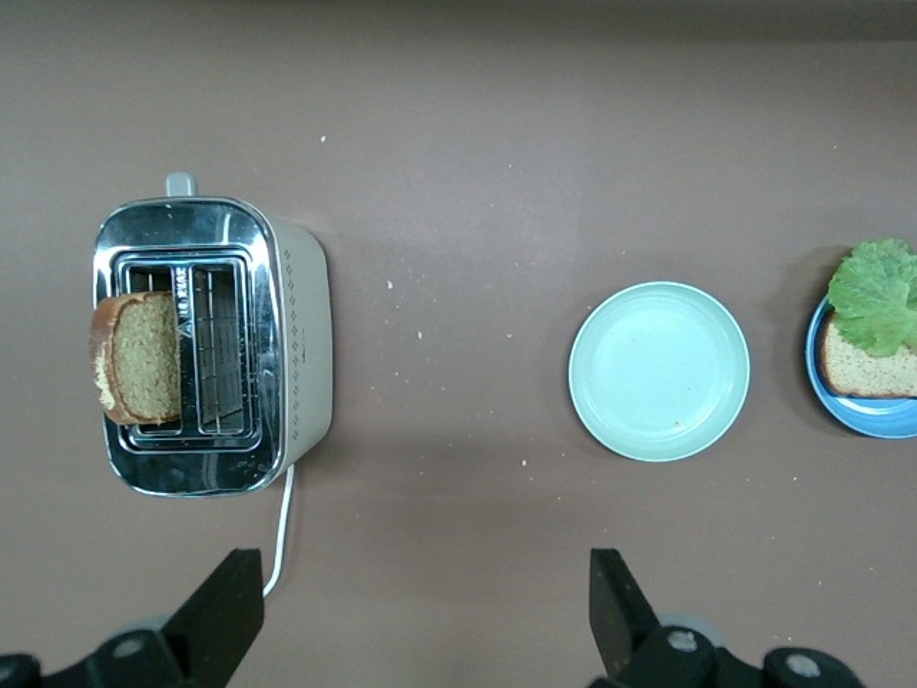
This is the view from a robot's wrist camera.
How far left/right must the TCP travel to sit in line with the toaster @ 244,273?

16.6 centimeters to the left to line up with the toaster @ 244,273.

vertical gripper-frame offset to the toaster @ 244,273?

Move 9.9 centimeters up.

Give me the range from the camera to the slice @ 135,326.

The slice @ 135,326 sits about 42.5 centimeters away.

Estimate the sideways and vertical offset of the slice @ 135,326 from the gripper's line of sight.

Translate 24.3 centimeters to the left and 5.8 centimeters up.

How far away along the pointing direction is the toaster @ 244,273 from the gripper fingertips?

Looks like 28.9 centimeters.

